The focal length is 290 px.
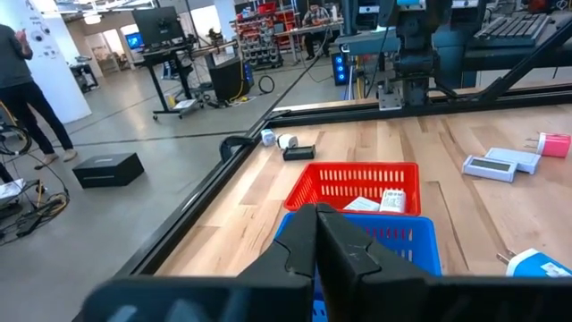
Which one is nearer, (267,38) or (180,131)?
(180,131)

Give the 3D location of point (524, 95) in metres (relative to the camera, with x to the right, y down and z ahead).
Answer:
(0.502, -0.145, 0.610)

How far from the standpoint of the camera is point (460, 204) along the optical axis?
0.375m

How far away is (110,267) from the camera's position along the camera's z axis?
1568 mm

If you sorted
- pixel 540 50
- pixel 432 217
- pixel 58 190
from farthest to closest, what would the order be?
pixel 58 190, pixel 540 50, pixel 432 217

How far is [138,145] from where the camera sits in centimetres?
326.5

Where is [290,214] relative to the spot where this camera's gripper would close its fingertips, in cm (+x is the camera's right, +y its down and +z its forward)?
(-0.8, 4.0, 22.6)

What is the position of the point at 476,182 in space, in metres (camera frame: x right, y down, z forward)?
(0.269, 0.026, 0.410)

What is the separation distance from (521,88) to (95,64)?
18.941ft

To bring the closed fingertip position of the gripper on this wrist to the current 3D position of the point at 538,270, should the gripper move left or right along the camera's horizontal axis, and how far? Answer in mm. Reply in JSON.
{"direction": "right", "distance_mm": 198}

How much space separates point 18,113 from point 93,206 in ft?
5.084

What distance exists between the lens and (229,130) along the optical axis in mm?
3170

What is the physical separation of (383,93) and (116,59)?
5.369 metres

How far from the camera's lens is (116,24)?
4.673m

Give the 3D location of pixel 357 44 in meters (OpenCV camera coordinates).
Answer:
(0.241, -0.414, 1.003)

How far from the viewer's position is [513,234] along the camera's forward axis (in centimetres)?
31.6

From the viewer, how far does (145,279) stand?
1.37 inches

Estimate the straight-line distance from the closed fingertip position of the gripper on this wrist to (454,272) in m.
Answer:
0.255

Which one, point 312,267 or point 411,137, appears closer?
point 312,267

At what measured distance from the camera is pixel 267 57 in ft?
15.313

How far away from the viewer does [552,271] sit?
23.5 centimetres

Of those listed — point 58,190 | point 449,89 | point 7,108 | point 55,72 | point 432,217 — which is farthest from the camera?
point 55,72

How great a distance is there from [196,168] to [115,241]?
2.888ft

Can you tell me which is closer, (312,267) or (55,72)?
(312,267)

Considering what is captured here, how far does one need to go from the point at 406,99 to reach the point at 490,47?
1.282 feet

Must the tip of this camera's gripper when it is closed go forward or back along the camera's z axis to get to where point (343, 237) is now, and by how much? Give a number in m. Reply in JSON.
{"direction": "back", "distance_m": 0.034}

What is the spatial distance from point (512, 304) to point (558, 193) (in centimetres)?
44.8
